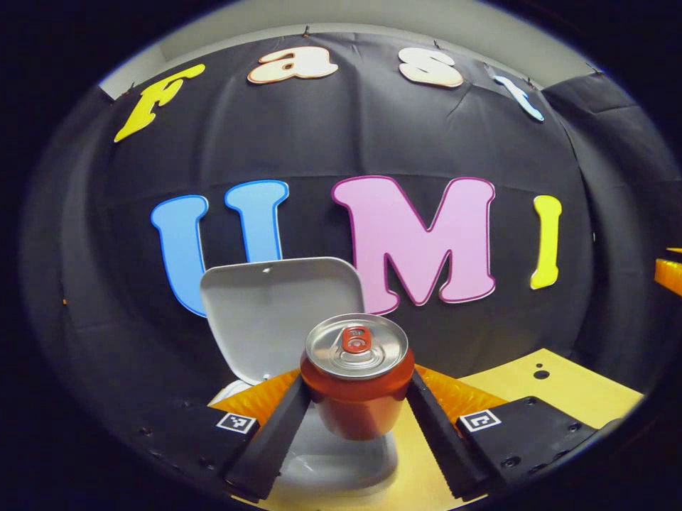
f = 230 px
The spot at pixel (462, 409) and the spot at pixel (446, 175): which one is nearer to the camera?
Weighing the spot at pixel (462, 409) against the spot at pixel (446, 175) for camera distance, the nearer is the spot at pixel (462, 409).
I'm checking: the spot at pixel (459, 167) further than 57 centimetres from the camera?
no
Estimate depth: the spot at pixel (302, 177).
The picture puts the spot at pixel (302, 177) at a depth of 41.1 centimetres.
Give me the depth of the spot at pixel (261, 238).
The depth of the spot at pixel (261, 238) is 41.6 centimetres.
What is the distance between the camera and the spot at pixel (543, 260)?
From the viewpoint of this photo, the spot at pixel (543, 260) is 44.9 centimetres away.
